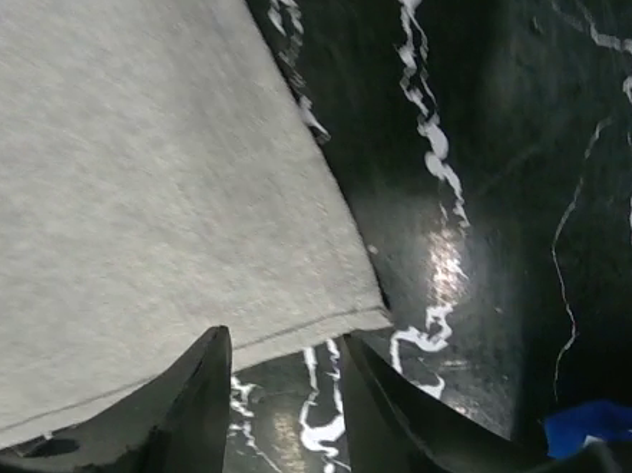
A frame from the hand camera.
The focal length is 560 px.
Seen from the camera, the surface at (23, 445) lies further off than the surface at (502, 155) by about 3.6 in.
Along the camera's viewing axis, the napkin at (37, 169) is 8.0 in out.
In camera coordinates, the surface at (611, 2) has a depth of 6.3 in.
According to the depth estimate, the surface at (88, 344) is 9.3 in from the camera.
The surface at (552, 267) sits 7.6 in from the camera.
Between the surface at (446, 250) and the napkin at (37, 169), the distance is 5.9 in.
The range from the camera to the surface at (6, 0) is 7.1 in.
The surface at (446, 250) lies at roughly 7.7 in from the camera.
